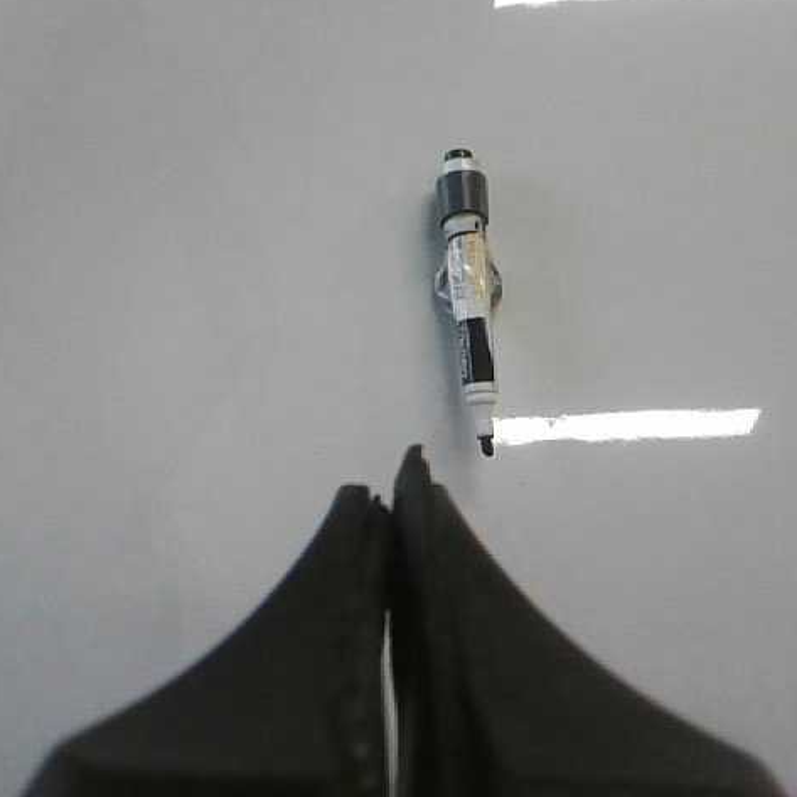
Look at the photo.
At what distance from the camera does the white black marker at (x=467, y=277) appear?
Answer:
Somewhere near 35.9 centimetres.
